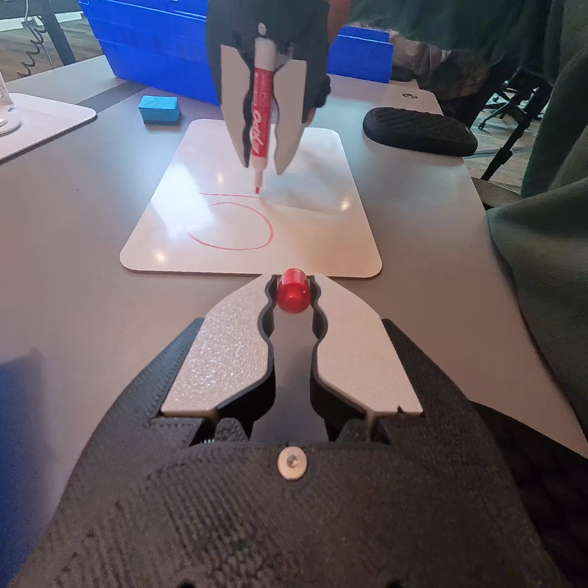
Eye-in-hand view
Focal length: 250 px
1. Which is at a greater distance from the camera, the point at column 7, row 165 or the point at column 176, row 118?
The point at column 176, row 118.
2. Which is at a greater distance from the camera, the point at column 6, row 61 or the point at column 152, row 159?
The point at column 6, row 61.
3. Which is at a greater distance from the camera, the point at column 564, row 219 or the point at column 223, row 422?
The point at column 564, row 219.
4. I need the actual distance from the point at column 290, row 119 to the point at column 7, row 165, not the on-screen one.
~31.8 cm.
